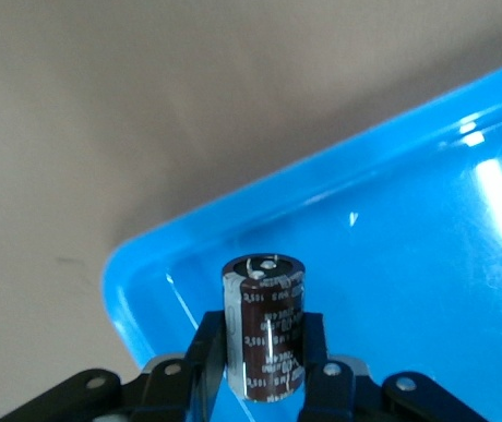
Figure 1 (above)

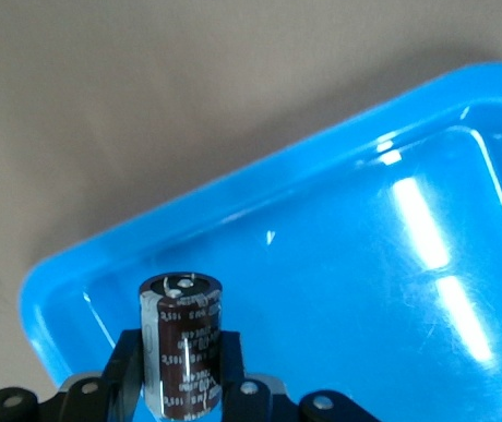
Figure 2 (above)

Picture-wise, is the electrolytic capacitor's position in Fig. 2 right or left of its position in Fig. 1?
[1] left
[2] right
1

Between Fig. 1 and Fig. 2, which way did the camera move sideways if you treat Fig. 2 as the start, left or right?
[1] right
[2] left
2

